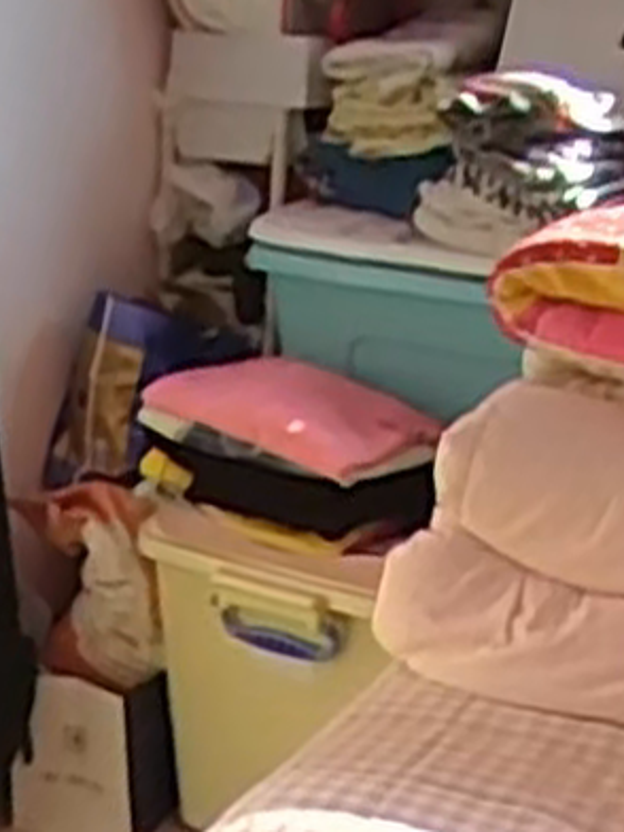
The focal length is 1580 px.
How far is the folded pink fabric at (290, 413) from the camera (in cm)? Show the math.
Endpoints: (153, 383), (402, 468)
Physical span ≈ 28.6 cm
Apparent span = sqrt((402 - 153)^2 + (468 - 383)^2) = 263 px
Distance from the camera = focal length * physical span / apparent span = 1580 * 28.6 / 263 = 171.8 cm
